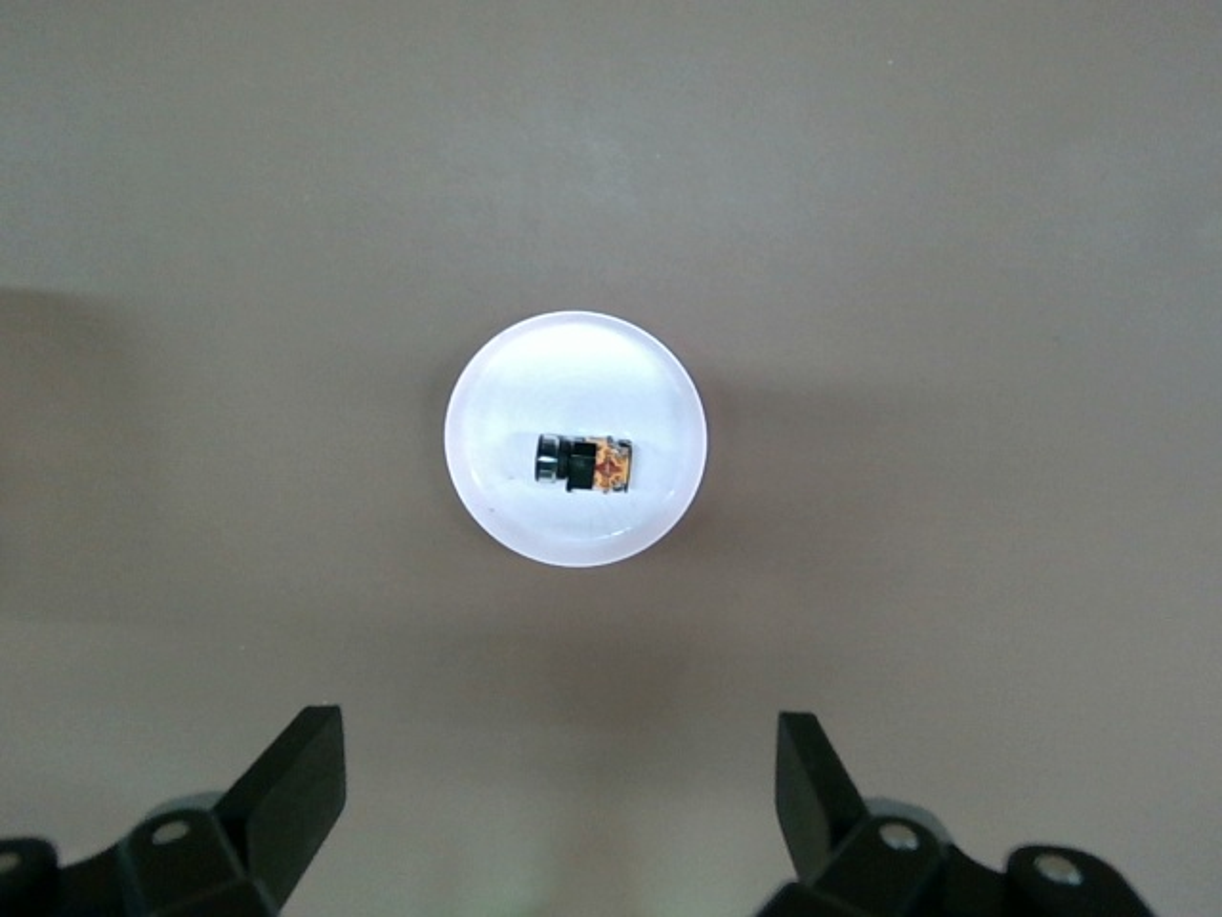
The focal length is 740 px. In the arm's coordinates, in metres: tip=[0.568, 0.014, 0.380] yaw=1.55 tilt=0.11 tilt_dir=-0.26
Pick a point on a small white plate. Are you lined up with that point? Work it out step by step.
Small white plate: pixel (566, 373)
Where the gripper would land: (608, 426)
Error right in the picture ≈ -0.030 m
Error up in the picture ≈ 0.038 m
Picture right, in the arm's axes = (cos(yaw), sin(yaw)) = (cos(1.55), sin(1.55)) = (0.021, 1.000)
Picture up, in the arm's axes = (-sin(yaw), cos(yaw)) = (-1.000, 0.021)
Move = error right · picture right + error up · picture up = -0.030 · (0.021, 1.000) + 0.038 · (-1.000, 0.021) = (-0.039, -0.029) m
Goal = tip + move = (0.568, 0.014) + (-0.039, -0.029) = (0.529, -0.015) m
Distance to move = √((-0.039)² + (-0.029)²) = 0.049 m
Lined up (within 0.02 m)? 0.049 ≥ 0.02, so no
